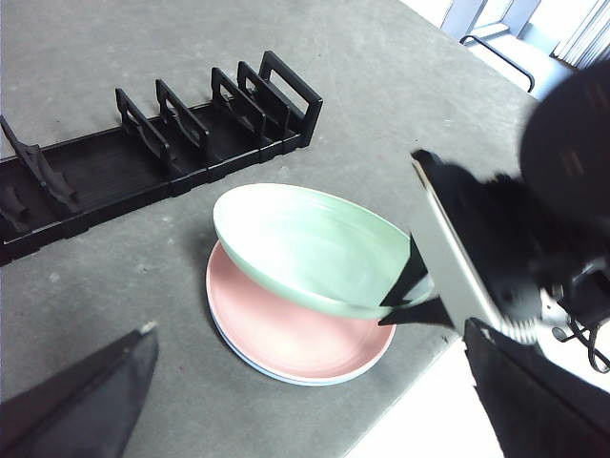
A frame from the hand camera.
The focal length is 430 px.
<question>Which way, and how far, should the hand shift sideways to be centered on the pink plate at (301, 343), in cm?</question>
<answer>left 1.1</answer>
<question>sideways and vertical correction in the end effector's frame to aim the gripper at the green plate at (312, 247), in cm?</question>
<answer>left 0.1; down 9.2</answer>
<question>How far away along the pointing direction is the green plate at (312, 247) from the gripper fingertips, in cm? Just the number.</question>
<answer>28.0</answer>
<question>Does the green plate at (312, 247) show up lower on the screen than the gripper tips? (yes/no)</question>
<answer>No</answer>
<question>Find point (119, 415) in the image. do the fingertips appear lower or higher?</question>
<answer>Higher</answer>
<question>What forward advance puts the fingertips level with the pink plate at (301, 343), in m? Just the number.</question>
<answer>0.254</answer>
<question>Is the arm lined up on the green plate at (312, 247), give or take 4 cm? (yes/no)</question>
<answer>No</answer>
